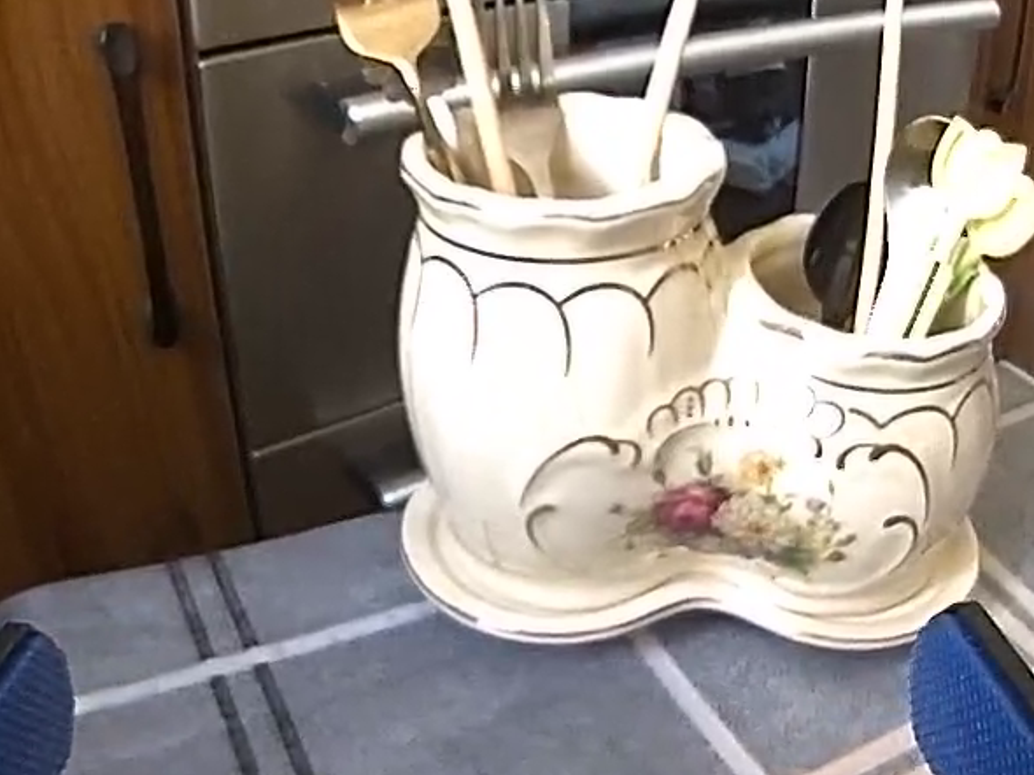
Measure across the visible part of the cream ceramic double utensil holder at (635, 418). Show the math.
True size ≈ 16.3 cm
Edges: (400, 363), (994, 377)
Size in pixels = √((994 − 400)² + (377 − 363)²) = 594 px
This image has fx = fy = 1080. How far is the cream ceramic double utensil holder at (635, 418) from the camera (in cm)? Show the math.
Depth = focal length × true size / size in pixels = 1080 × 16.3 / 594 = 29.6 cm
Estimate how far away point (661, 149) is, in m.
0.29
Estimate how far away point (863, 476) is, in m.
0.27
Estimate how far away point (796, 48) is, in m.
0.58
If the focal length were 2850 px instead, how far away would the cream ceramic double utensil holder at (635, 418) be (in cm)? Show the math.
Depth = focal length × true size / size in pixels = 2850 × 16.3 / 594 = 78.2 cm
